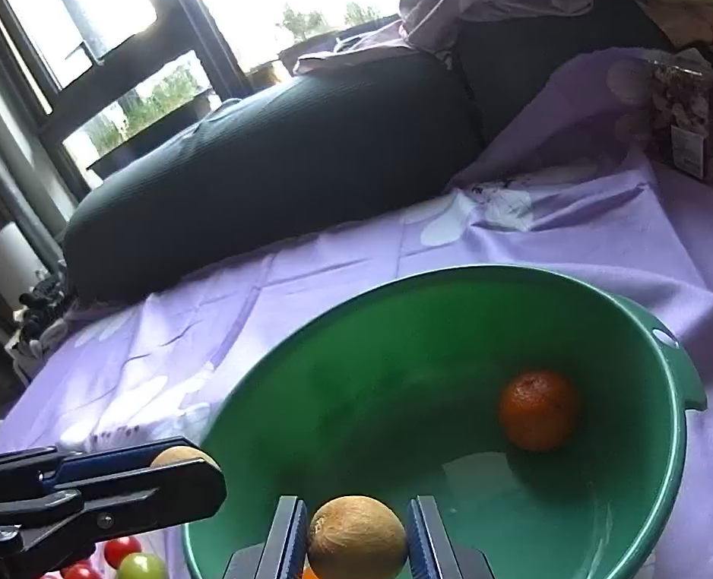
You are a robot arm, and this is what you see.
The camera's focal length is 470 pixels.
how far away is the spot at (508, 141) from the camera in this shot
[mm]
522

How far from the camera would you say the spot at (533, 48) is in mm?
497

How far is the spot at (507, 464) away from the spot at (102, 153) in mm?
1619

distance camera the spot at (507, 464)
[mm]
215

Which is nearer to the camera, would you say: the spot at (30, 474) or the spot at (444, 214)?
spot at (30, 474)

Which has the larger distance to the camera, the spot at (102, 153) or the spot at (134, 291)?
spot at (102, 153)

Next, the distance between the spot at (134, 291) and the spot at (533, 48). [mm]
699

